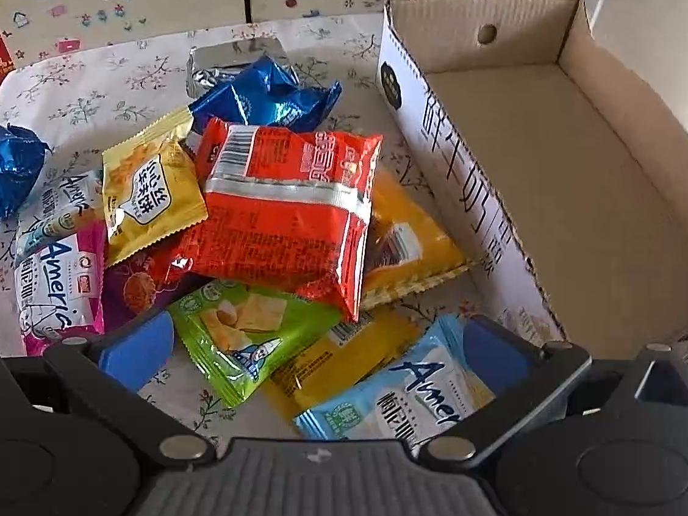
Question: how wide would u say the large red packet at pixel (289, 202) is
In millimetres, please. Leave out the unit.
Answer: 76

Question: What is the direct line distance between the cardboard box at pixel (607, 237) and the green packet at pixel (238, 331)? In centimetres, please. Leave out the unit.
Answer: 24

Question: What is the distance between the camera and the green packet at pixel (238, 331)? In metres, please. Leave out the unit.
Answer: 0.21

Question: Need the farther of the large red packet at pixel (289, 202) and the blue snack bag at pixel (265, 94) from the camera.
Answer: blue snack bag

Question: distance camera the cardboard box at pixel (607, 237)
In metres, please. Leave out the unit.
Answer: 0.26

